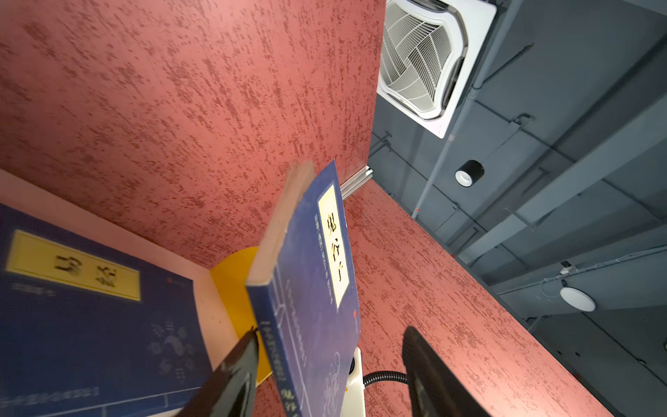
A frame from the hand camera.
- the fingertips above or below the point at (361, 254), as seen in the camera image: Below
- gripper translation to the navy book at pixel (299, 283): Left: 1.3 centimeters, up: 1.5 centimeters, forward: 1.4 centimeters
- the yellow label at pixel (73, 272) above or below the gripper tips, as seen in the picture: Above
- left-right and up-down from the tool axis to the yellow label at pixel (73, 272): Left: 18.8 centimeters, down: 2.9 centimeters
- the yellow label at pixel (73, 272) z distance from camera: 17.0 centimeters
